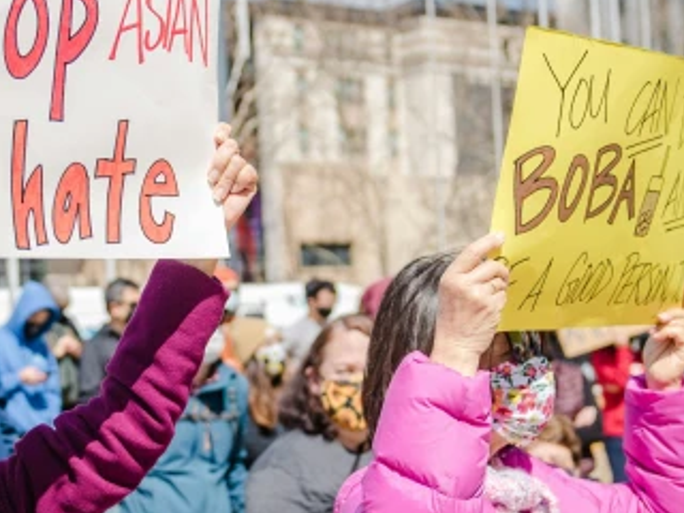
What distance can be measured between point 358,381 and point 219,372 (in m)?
1.99

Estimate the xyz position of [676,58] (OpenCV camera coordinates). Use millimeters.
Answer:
(688, -405, 2947)

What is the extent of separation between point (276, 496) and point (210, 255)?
1.67m

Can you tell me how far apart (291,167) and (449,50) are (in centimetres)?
885

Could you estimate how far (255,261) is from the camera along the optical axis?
43.6m

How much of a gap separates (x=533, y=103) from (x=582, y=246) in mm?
334

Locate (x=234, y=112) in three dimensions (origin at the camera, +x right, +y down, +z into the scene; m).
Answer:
(-2.62, -3.48, 34.65)

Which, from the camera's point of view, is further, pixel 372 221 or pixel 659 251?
pixel 372 221

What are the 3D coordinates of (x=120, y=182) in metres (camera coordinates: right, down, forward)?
(-0.40, -0.13, 2.59)

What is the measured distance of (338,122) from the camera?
42.2 metres

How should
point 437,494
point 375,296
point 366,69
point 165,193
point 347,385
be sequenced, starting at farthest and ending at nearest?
point 366,69 → point 375,296 → point 347,385 → point 165,193 → point 437,494

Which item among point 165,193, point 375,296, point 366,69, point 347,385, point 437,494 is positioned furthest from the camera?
point 366,69

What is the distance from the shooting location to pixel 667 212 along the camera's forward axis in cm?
300

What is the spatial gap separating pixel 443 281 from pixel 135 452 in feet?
2.10

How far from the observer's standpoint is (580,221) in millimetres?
2770

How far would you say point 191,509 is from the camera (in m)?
5.69

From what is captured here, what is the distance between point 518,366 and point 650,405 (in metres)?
0.41

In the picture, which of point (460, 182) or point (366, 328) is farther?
point (460, 182)

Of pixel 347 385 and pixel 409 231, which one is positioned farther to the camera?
pixel 409 231

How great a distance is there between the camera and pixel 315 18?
36014 mm

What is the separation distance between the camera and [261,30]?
35.5 m

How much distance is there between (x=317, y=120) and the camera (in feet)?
139

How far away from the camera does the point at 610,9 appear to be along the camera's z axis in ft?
97.1
